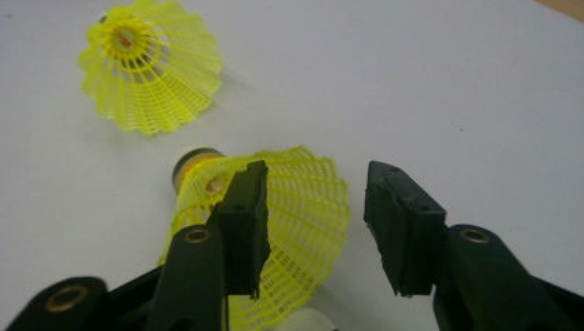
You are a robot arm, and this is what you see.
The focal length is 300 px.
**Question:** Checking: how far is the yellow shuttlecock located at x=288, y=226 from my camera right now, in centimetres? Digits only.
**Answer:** 13.6

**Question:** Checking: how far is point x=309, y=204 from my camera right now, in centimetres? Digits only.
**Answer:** 13.3

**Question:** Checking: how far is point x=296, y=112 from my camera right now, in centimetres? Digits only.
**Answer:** 17.6

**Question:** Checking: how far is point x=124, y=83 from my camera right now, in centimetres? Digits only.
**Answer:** 15.7

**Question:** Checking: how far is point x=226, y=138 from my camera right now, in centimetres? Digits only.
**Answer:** 16.4

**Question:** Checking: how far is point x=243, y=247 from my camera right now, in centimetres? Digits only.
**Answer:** 7.1

